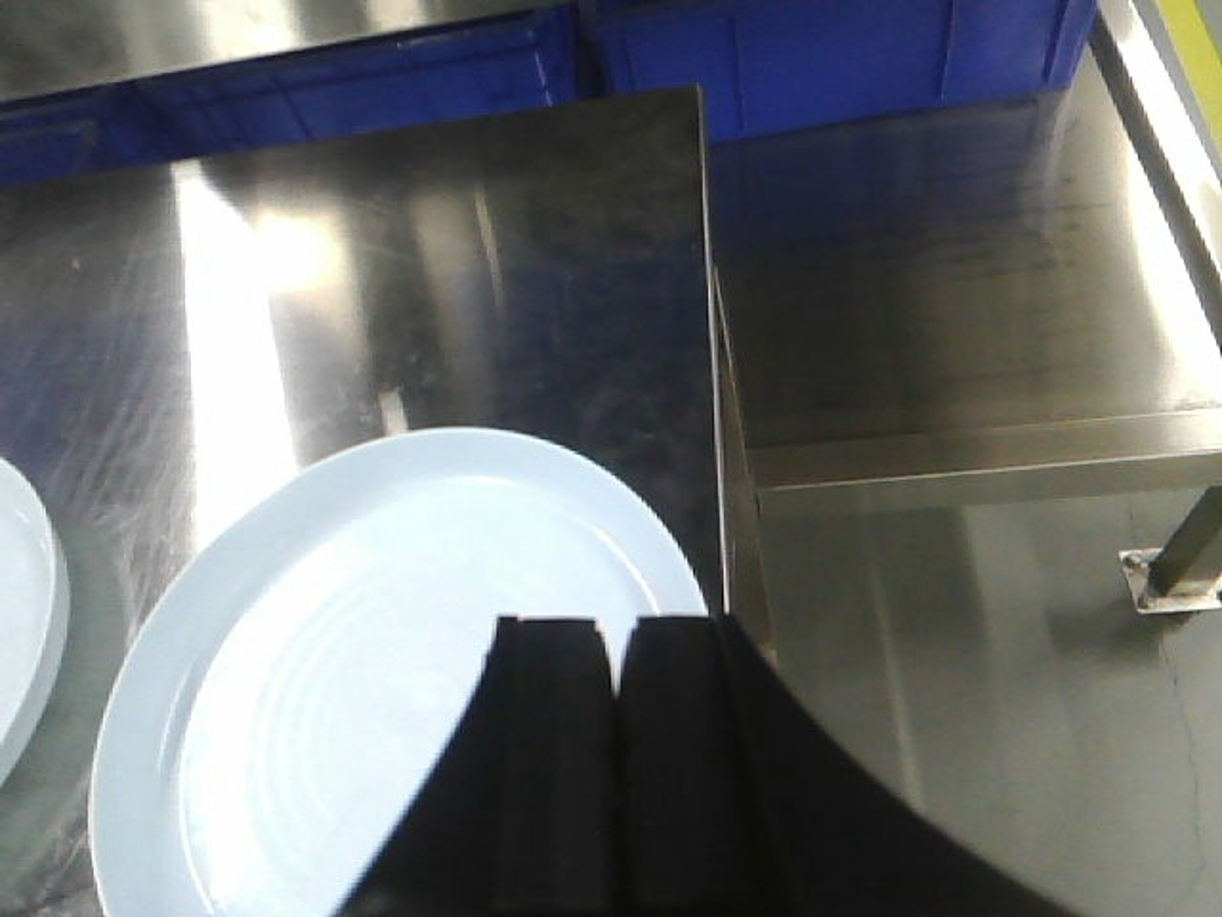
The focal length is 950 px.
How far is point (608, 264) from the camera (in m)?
0.375
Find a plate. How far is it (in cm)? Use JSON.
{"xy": [294, 686], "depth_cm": 30.2}
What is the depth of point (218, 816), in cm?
28.5
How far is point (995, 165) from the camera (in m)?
0.922
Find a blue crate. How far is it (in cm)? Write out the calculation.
Location: (778, 65)
Endpoints: (604, 69), (1074, 69)
Size in the image = 1074 - 604 = 470 px
Physical size ≈ 46.0 cm
Distance from the camera = focal length × physical size / size in the image = 950 × 46.0 / 470 = 93.0 cm
